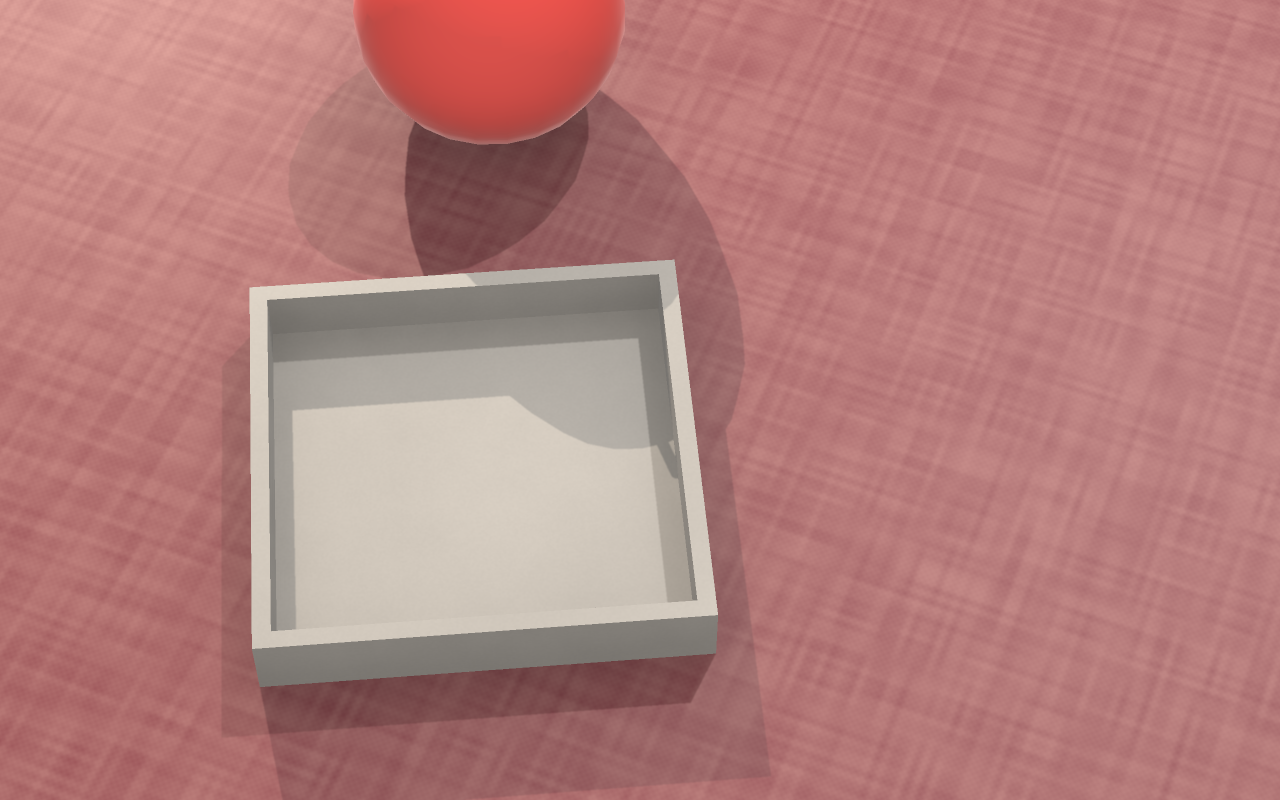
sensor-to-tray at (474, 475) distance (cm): 64
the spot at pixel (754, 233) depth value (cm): 69
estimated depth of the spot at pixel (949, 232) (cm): 69
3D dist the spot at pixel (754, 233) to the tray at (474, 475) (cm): 10
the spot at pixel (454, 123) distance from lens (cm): 68
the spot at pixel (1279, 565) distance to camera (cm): 63
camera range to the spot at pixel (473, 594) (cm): 63
